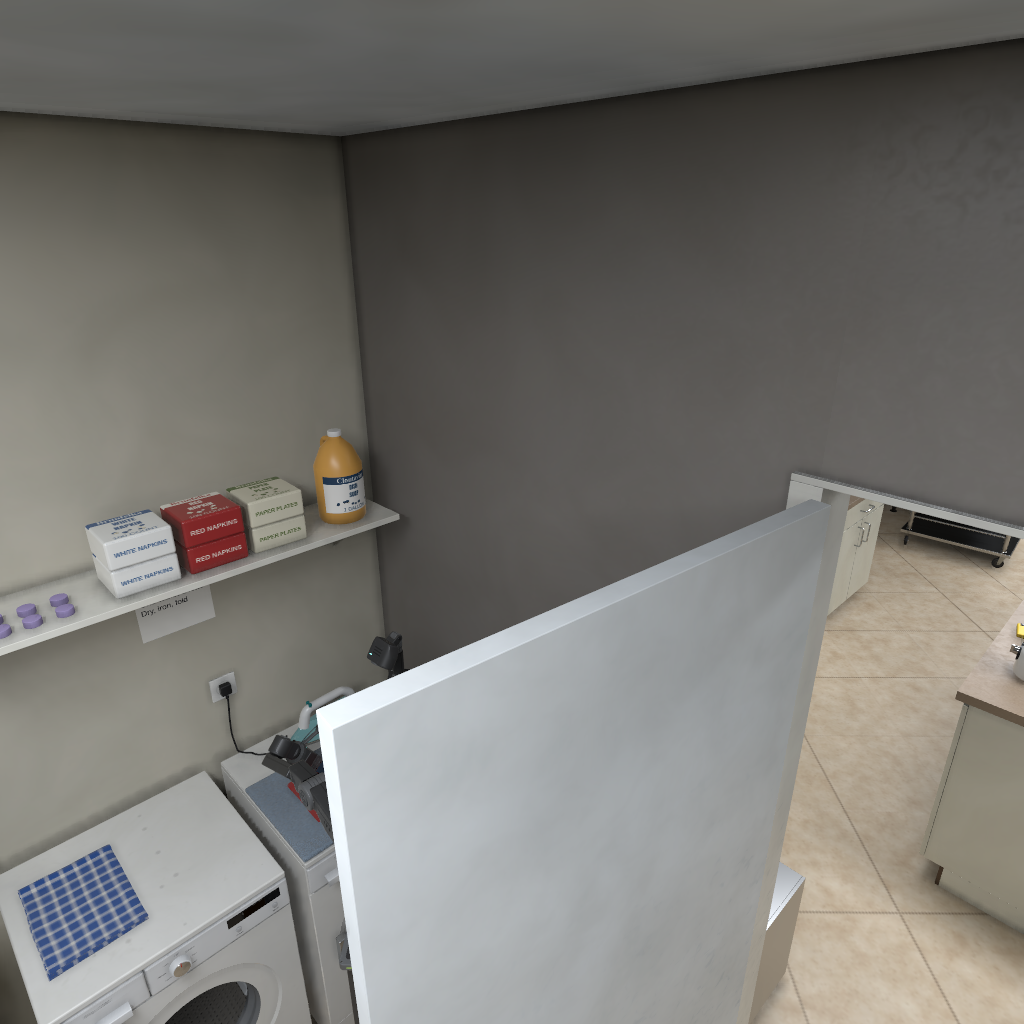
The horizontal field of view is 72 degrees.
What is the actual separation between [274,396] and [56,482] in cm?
63.8

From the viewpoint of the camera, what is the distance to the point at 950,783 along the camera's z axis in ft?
8.988

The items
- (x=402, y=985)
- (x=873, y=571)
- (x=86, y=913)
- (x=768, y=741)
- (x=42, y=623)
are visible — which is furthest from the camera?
(x=873, y=571)

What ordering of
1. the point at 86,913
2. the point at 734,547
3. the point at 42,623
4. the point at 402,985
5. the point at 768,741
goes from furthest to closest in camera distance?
1. the point at 86,913
2. the point at 42,623
3. the point at 768,741
4. the point at 734,547
5. the point at 402,985

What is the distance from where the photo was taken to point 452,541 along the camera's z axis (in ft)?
7.480

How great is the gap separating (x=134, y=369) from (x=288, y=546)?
0.630 meters

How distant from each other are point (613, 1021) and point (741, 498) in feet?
3.449

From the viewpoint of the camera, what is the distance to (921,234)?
1.112 meters

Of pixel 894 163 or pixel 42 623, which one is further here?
pixel 42 623

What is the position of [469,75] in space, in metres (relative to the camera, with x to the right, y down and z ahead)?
(-0.072, -0.742, 1.202)

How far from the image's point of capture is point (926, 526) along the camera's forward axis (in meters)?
5.860

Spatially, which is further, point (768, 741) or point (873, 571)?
point (873, 571)

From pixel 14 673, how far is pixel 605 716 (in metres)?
1.719

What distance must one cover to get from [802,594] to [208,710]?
6.314 ft

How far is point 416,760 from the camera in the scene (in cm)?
81.0

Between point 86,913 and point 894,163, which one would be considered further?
point 86,913

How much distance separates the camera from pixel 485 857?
94.7cm

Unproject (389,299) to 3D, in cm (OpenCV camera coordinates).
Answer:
(-37.5, -65.1, 216.6)

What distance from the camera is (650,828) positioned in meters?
1.211

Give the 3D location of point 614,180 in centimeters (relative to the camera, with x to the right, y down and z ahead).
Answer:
(21.5, -69.6, 148.4)

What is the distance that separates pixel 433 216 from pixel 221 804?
1.872 meters

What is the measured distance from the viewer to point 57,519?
186.9 centimetres

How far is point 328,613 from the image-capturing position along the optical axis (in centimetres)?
257.4
